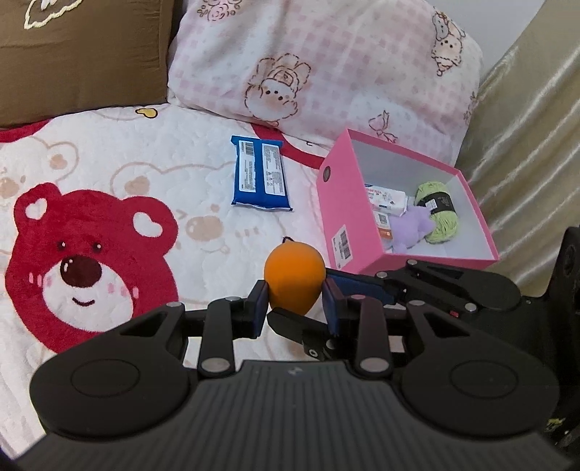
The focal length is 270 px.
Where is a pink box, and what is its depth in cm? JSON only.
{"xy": [339, 203], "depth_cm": 35.6}
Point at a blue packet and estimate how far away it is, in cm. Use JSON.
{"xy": [262, 174], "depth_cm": 37.6}
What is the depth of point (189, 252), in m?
0.297
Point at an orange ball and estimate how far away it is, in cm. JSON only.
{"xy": [293, 276], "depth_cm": 14.8}
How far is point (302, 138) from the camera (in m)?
0.480
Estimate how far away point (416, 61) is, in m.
0.397
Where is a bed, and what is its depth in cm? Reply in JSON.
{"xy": [152, 203], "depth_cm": 30.7}
